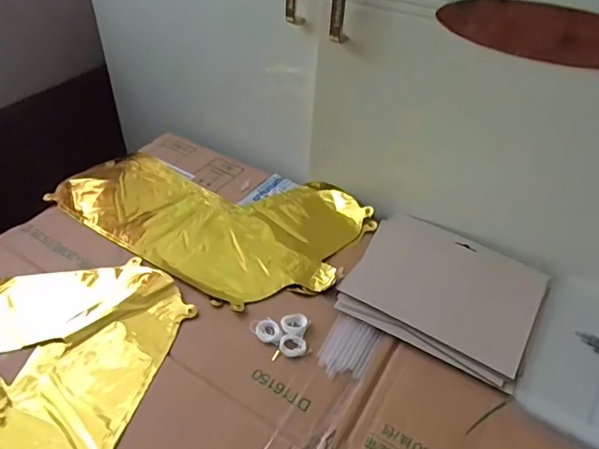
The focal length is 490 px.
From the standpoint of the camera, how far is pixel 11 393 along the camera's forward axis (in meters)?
0.452

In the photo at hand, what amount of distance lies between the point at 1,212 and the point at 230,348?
80.6cm

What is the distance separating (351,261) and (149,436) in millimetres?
305

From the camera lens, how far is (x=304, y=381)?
48.5 centimetres

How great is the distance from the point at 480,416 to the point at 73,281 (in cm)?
45.2

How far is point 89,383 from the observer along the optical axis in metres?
0.465

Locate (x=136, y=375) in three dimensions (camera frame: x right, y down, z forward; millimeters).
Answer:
(-161, 150, 473)

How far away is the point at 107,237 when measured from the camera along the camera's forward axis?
618mm

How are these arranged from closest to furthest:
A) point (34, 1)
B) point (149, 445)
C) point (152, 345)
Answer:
point (149, 445) → point (152, 345) → point (34, 1)

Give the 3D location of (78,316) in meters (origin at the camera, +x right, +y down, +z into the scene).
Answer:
(-0.238, 0.099, 0.512)

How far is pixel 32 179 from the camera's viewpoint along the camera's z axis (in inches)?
42.00

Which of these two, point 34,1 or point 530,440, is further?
point 34,1

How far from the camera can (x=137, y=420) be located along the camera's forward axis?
444 mm

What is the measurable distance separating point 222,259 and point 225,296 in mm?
57

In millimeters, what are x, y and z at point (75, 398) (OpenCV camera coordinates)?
(-212, 165, 452)

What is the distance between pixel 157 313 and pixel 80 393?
4.28 inches

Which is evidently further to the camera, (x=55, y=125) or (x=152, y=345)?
(x=55, y=125)

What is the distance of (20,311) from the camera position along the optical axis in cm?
51.8

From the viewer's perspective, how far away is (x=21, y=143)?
100.5 centimetres

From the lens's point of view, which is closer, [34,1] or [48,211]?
[48,211]

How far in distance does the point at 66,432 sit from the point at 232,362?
0.163 metres

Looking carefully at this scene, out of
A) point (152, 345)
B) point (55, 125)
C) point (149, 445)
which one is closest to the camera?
point (149, 445)

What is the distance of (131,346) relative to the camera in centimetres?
49.7
